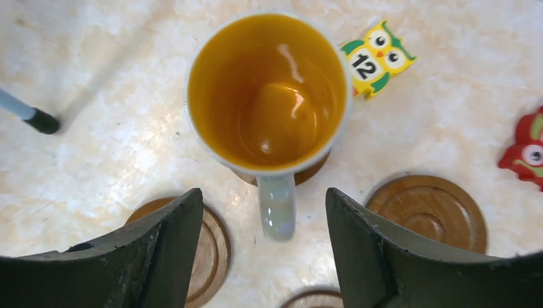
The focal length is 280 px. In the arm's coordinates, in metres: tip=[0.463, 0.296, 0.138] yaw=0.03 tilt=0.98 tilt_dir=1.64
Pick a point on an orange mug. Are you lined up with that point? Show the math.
Orange mug: at (250, 54)
Where the gripper would land if it went straight down: (264, 193)
Gap right in the image ≈ -0.010 m
Gap up in the image ≈ 0.081 m
Image right, in the arm's axes = (cos(yaw), sin(yaw)) = (cos(0.03), sin(0.03)) = (1.000, 0.030)
Image up, in the arm's axes = (-sin(yaw), cos(yaw)) = (-0.030, 1.000)
Move = gap right * image right + gap up * image up = -0.010 * (1.000, 0.030) + 0.081 * (-0.030, 1.000) = (-0.012, 0.081) m
Target = tip + move = (0.463, 0.296) + (-0.012, 0.081) = (0.451, 0.377) m
Distance to move = sqrt((-0.012)^2 + 0.081^2) = 0.082 m
Lined up (within 0.02 m)? 0.082 >= 0.02, so no
